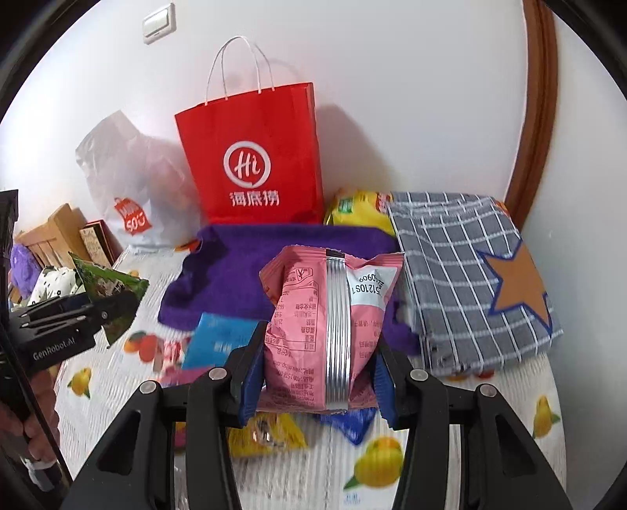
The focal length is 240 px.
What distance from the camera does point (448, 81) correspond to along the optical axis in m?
0.306

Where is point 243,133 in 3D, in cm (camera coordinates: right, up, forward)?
(-11.4, 20.3, 31.6)

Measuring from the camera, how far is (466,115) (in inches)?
13.73

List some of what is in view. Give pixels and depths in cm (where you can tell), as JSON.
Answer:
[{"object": "pink snack packet", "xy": [329, 326], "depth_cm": 9.0}, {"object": "table", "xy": [453, 469]}]

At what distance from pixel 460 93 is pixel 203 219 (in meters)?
0.594

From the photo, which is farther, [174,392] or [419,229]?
[419,229]

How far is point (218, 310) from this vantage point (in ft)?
1.126

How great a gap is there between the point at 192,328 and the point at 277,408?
277 millimetres

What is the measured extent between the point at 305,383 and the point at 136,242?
1.774 ft

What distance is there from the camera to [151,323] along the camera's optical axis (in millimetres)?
329

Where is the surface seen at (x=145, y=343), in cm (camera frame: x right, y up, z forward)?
(-27.7, -12.4, 30.2)

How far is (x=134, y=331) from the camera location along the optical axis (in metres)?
0.316

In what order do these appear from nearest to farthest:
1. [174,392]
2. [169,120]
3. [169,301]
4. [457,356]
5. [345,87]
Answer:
1. [174,392]
2. [457,356]
3. [169,301]
4. [345,87]
5. [169,120]

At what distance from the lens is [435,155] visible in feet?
1.389

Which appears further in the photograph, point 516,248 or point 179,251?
point 179,251

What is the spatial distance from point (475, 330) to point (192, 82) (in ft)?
2.165

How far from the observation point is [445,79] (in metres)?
0.305

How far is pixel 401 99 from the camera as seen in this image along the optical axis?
0.355 meters
